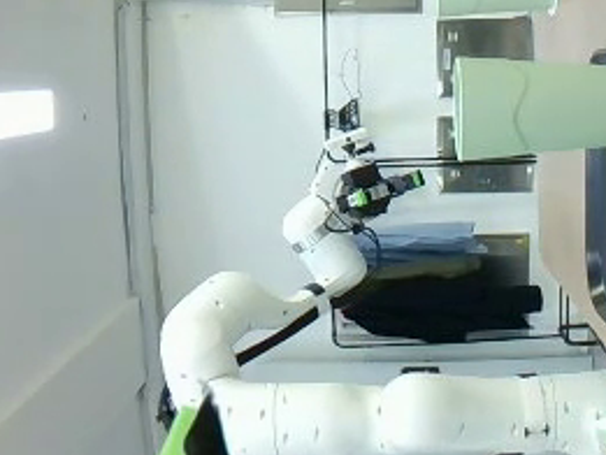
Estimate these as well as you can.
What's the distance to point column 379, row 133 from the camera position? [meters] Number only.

4.34

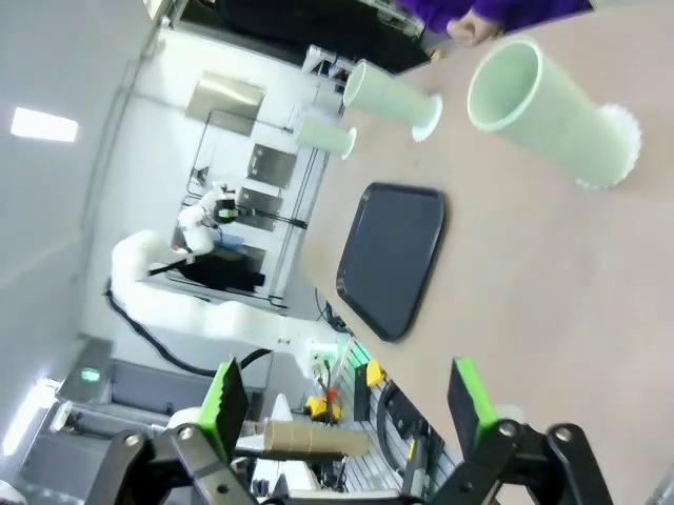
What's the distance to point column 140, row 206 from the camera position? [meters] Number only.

3.82

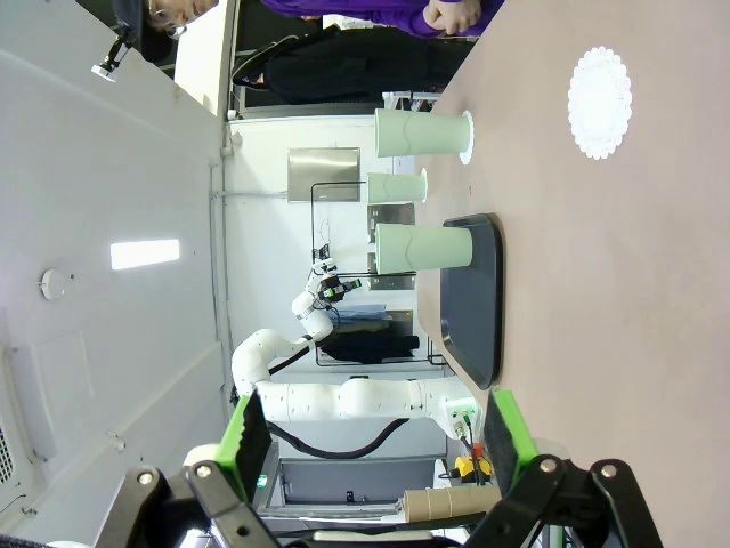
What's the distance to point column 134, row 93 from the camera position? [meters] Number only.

2.28

